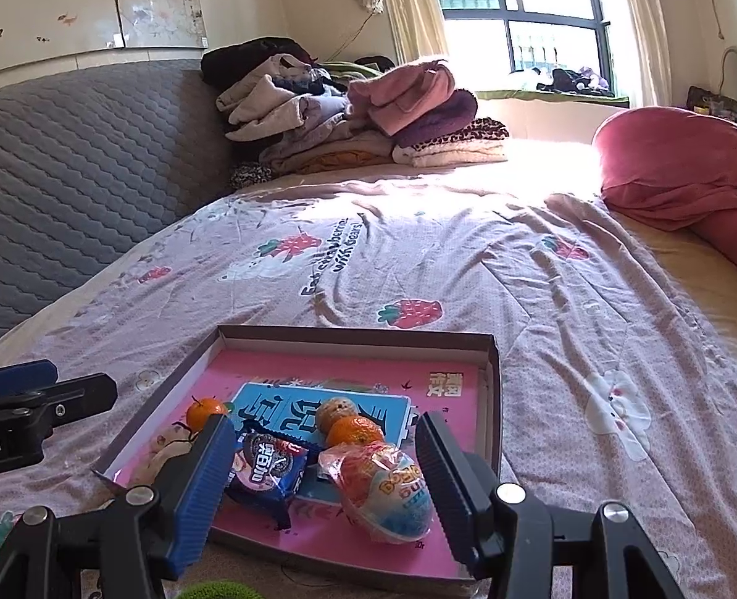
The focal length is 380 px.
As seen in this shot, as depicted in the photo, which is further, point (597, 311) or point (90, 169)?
point (90, 169)

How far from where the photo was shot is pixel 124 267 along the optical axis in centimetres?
70.4

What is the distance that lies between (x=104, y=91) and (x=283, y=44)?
0.724 meters

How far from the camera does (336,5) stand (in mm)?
2109

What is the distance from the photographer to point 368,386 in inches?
13.33

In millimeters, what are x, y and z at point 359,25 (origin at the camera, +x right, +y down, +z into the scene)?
(-5, -1937, 2170)

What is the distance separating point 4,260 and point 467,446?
2.958 feet

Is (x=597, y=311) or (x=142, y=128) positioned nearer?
(x=597, y=311)

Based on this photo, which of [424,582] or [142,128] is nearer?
[424,582]

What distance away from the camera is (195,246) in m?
0.721

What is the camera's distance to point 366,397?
327mm

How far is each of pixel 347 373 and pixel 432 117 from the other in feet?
3.217

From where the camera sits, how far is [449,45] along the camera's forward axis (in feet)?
6.866

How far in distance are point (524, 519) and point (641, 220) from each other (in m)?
0.755

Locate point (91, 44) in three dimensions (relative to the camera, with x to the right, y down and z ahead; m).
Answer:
(-0.938, -0.940, 0.840)

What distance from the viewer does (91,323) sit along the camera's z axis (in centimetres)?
50.4

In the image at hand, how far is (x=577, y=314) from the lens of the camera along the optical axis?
1.257ft

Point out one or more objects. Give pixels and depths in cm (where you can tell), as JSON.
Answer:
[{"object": "shallow cardboard tray", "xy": [492, 384]}, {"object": "wrapped toy egg", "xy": [384, 492], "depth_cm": 19.0}, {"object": "blue cookie packet", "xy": [264, 473], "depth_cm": 22.4}]
